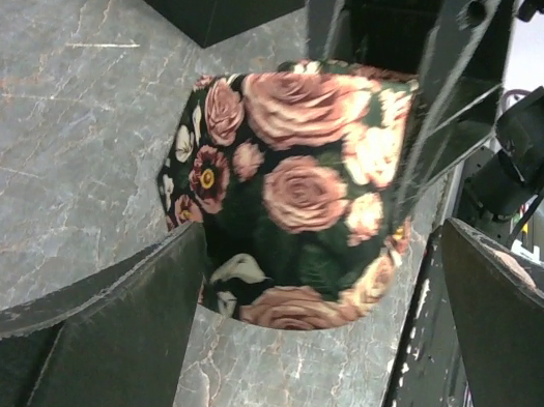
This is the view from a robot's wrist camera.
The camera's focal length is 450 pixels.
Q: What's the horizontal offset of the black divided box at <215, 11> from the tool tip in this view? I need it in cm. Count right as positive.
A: -11.6
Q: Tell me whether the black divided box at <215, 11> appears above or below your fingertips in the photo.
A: above
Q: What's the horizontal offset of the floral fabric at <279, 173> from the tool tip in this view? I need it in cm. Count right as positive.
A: -1.1
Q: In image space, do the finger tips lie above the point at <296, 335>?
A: yes
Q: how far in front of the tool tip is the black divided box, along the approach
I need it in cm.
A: 36.0
